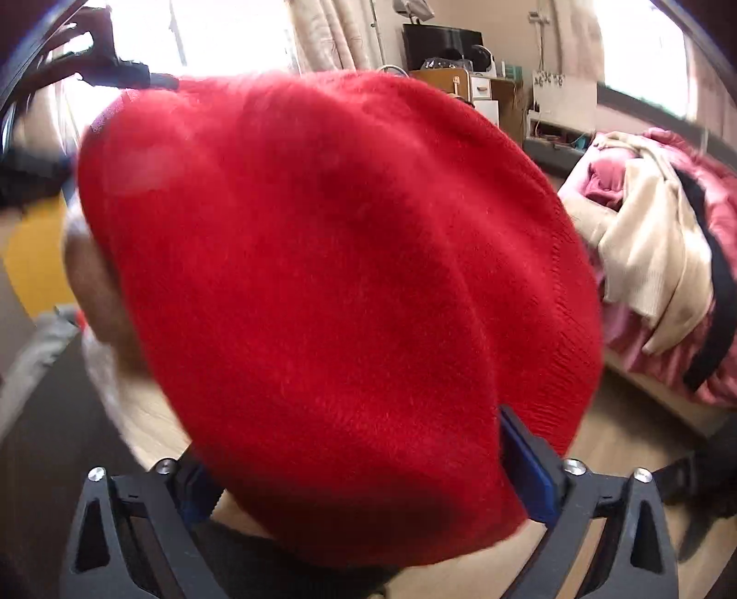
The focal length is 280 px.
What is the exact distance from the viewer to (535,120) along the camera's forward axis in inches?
58.36

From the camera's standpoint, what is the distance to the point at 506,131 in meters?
1.580

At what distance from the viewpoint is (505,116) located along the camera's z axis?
1.485 m

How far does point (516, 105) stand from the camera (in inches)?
56.40
